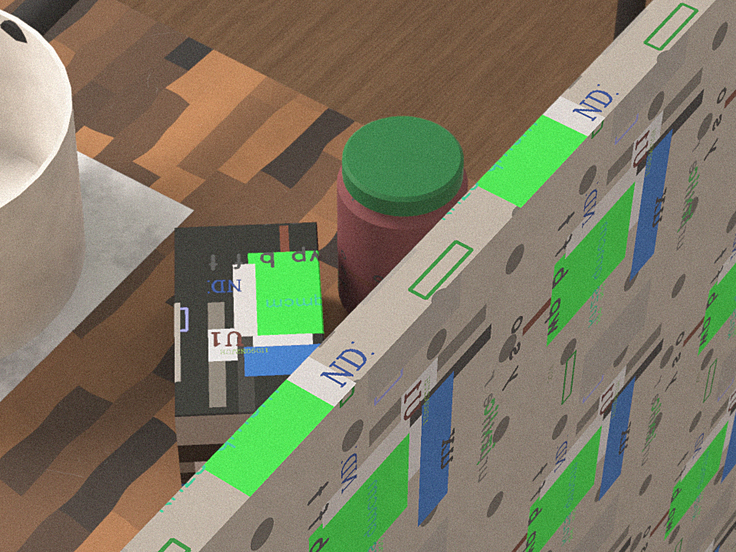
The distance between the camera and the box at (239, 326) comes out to 115.1 cm.
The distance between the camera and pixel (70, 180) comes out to 119.6 cm.
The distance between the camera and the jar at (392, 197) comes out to 114.5 cm.
